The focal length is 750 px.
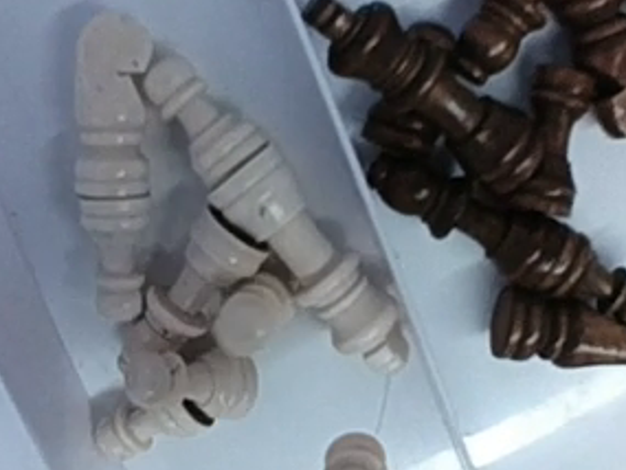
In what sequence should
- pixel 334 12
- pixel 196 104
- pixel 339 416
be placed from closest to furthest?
pixel 334 12
pixel 196 104
pixel 339 416

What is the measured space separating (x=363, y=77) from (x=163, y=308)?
6.4cm

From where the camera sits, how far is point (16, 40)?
0.520ft

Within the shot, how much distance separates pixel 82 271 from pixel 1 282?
0.020 metres

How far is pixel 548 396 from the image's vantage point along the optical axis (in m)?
0.171

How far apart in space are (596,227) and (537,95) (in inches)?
1.41

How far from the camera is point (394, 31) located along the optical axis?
0.134 meters

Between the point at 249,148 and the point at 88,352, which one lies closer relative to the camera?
the point at 249,148

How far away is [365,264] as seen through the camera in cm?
16.4

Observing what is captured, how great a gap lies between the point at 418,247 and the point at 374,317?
0.80 inches

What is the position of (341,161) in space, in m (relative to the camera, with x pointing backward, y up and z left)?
(-0.161, 0.016, -0.006)

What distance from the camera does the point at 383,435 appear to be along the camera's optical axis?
0.567 ft

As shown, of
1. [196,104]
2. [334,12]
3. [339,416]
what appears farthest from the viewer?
[339,416]

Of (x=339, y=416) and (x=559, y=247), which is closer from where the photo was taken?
(x=559, y=247)

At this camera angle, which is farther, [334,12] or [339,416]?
[339,416]

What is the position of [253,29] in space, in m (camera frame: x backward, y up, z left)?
(-0.157, 0.044, 0.013)

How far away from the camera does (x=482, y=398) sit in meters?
0.171

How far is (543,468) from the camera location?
0.572ft

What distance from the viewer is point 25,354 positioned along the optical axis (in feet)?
0.500

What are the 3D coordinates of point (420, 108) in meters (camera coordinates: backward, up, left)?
(-0.142, 0.024, -0.021)

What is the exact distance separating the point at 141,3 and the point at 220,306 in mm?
68

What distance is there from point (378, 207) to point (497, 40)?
0.044 metres

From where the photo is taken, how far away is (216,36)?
158 millimetres
